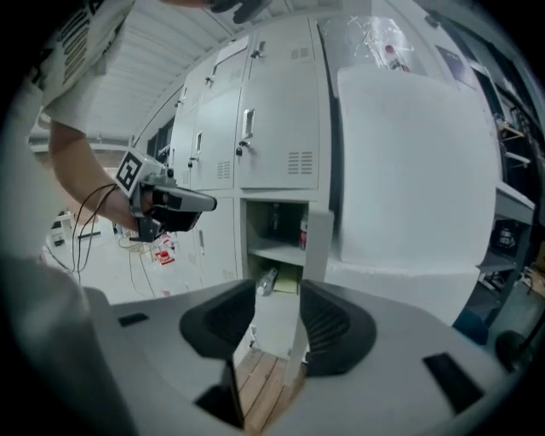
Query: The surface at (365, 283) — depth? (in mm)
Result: 239
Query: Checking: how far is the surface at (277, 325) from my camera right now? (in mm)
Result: 426
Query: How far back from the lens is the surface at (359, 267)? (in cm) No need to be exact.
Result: 25
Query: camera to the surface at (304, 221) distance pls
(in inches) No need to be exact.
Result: 19
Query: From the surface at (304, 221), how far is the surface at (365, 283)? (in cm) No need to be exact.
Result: 29
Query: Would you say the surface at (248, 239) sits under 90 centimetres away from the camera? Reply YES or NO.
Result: YES
